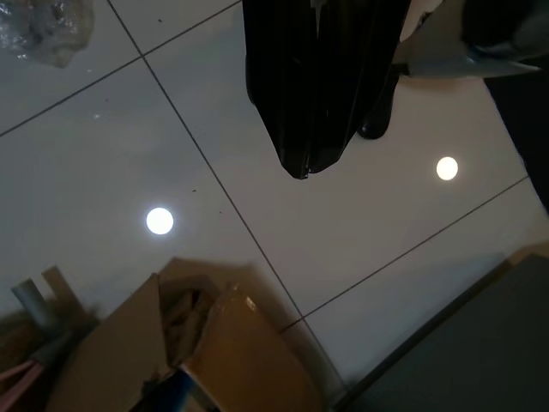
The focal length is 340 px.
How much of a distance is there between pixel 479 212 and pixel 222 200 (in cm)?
48.9

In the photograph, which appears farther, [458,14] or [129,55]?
[129,55]

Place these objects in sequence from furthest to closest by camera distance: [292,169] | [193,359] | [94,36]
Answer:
[94,36]
[193,359]
[292,169]

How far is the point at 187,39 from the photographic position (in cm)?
56.6

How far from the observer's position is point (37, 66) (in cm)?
51.4

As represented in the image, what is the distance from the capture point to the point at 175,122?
0.574m

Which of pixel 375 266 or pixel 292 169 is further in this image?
pixel 375 266

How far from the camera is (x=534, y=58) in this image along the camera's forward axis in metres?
0.296

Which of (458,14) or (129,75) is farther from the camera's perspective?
(129,75)

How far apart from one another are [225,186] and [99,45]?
29.8 centimetres

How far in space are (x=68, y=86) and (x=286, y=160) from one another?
58.3cm

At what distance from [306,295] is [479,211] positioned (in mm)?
373

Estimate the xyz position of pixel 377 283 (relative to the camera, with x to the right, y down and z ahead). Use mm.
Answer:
(190, 134, 636)

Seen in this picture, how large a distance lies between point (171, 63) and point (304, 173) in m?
0.558

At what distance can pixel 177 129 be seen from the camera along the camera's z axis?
1.889 ft

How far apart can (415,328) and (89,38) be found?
0.755 metres

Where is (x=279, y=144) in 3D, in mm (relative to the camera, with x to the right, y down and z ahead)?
(1, -17, 84)

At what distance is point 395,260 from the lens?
0.638m

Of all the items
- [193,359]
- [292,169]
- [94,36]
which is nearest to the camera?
[292,169]

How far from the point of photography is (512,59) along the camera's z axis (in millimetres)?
298

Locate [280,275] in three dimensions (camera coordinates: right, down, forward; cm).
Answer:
(1.0, 11.6, 61.7)

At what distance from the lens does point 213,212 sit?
0.592 m

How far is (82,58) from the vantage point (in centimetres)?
53.1
